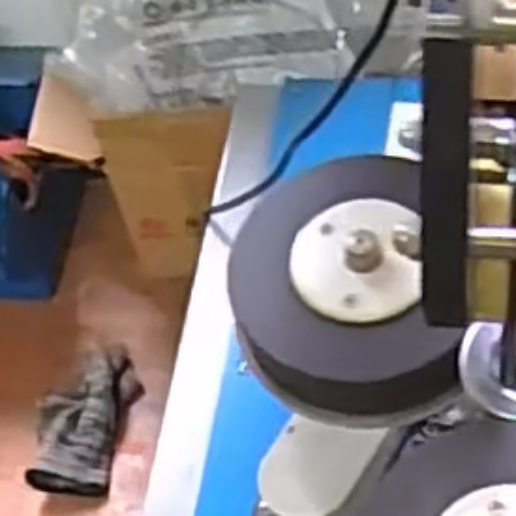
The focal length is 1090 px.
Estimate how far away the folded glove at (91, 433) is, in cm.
100.6
